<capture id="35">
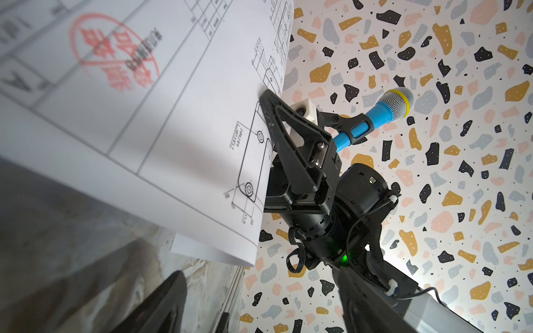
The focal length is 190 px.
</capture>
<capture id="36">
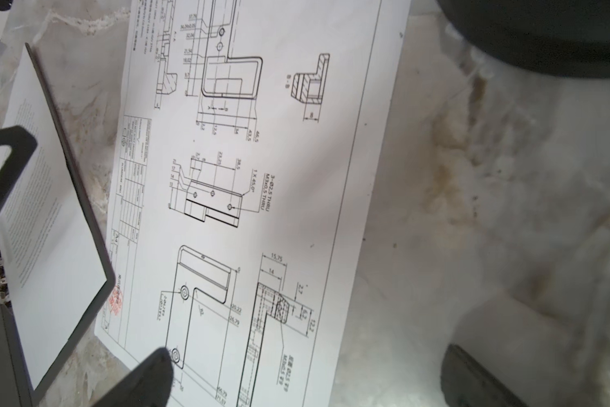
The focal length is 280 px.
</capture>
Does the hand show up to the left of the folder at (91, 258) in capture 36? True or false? False
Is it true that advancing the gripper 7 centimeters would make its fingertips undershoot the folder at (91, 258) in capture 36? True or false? True
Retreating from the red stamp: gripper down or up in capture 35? Down
